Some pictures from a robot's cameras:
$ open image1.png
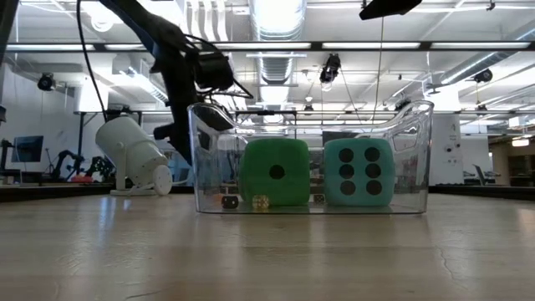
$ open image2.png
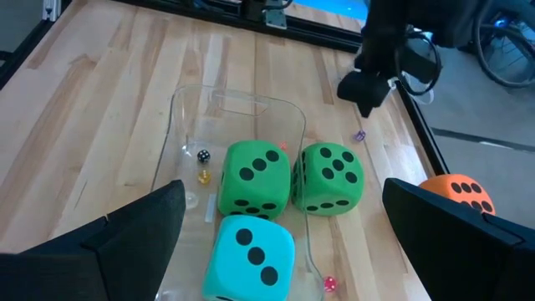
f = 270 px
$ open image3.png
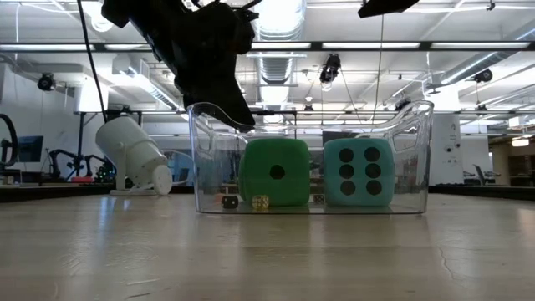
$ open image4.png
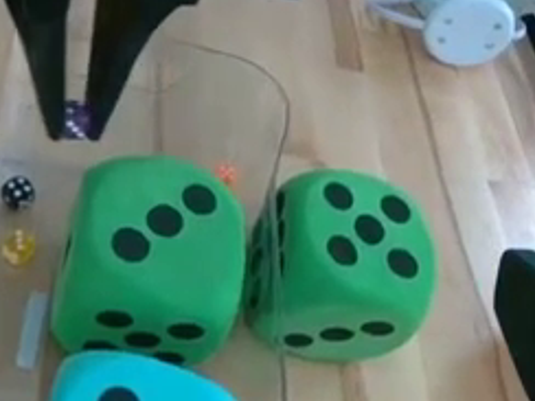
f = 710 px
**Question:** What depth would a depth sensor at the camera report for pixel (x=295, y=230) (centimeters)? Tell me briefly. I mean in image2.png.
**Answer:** Approximately 37.7 cm.

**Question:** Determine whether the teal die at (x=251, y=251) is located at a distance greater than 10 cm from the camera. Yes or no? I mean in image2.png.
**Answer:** Yes

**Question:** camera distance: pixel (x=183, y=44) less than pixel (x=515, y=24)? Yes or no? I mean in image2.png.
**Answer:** Yes

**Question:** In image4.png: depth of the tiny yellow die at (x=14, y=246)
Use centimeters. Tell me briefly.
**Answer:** Depth: 37.3 cm.

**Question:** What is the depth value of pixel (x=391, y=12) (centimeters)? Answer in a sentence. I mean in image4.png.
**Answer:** Pixel (x=391, y=12) sits about 59.9 cm away.

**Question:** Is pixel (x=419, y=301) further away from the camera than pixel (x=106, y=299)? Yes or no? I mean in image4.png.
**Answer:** Yes

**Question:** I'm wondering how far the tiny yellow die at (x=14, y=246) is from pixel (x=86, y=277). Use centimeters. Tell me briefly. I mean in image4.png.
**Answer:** ~9.5 cm

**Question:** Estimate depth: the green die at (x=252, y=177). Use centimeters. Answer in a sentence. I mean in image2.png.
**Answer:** I'd say 31.0 cm.

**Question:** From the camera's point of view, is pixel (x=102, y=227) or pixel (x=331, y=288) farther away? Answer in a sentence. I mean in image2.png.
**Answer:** It would be pixel (x=331, y=288).

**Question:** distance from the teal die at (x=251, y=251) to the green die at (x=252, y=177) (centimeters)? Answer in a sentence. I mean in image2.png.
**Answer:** My estimate is 8.2 cm.

